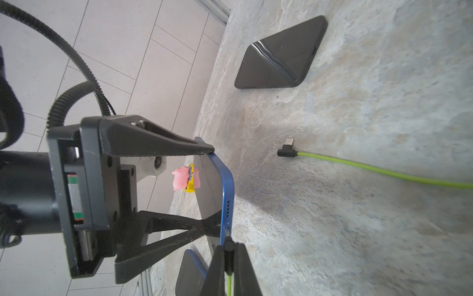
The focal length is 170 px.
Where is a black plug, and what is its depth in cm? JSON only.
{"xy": [286, 151], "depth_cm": 16.5}
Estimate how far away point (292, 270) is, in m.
0.138
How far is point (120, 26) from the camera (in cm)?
41.8
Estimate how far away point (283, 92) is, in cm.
20.4
